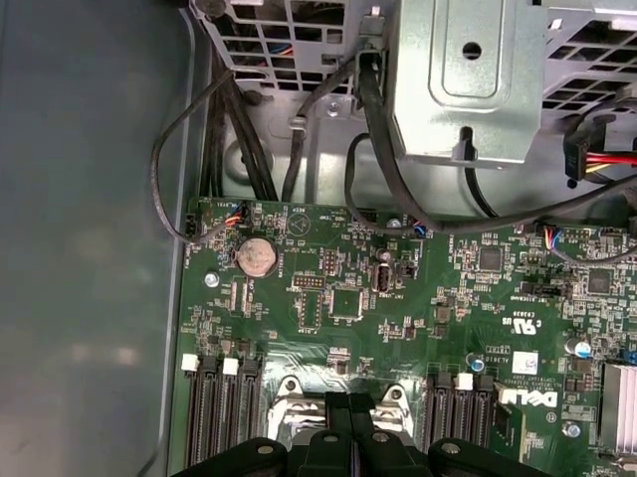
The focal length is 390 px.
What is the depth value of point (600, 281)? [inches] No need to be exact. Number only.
8
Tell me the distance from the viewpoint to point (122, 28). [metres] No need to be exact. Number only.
0.14
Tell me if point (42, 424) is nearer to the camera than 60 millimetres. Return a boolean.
False
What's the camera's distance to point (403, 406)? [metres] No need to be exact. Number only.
0.20
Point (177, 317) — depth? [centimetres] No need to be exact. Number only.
21
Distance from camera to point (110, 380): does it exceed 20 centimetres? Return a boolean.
False
